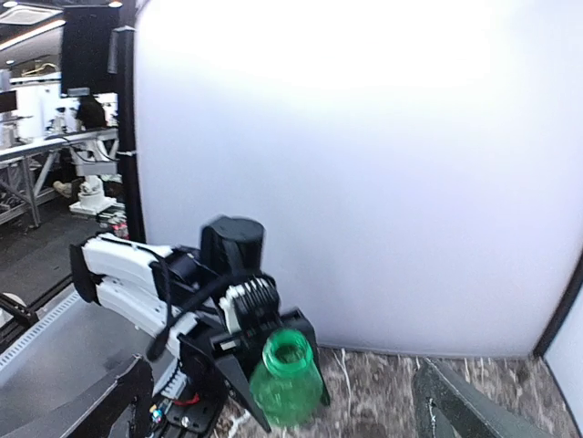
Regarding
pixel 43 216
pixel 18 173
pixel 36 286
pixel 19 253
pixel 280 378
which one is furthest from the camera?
pixel 43 216

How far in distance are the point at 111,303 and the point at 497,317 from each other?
780 mm

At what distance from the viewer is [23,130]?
246.8 centimetres

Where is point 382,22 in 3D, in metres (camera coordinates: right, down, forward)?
(0.158, -0.315, 0.414)

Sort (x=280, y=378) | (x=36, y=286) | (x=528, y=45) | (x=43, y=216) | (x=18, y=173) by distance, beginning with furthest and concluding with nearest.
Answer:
(x=43, y=216) → (x=18, y=173) → (x=36, y=286) → (x=528, y=45) → (x=280, y=378)

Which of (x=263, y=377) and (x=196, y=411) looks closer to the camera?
(x=263, y=377)

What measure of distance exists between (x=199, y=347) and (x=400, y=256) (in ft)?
1.270

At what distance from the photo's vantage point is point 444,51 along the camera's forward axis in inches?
16.10

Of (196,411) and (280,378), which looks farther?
(196,411)

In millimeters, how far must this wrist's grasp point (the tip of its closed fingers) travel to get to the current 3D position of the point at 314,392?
132

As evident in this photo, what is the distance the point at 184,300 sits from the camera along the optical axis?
0.376 metres

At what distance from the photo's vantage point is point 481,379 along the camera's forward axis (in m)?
0.501

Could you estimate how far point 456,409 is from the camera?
65mm

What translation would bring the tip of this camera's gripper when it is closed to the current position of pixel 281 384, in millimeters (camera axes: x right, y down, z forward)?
(-2, 58, 96)

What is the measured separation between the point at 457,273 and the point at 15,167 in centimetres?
363.1

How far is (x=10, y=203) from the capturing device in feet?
7.773

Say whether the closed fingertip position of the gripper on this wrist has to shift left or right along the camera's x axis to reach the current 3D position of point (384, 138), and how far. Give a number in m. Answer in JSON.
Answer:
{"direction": "right", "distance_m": 0.168}

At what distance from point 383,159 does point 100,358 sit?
0.657 m

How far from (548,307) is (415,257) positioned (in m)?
0.398

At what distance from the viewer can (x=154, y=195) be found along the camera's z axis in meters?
0.618

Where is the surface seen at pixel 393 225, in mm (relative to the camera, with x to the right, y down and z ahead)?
(200, 11, 540)

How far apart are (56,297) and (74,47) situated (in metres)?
0.617

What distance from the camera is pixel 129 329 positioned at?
0.602 metres

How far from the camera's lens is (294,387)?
0.190 m

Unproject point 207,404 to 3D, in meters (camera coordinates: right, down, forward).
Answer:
(-0.127, 0.308, 0.449)

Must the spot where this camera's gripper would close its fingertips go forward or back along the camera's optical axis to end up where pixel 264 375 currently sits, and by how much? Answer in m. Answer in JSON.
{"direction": "forward", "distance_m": 0.110}
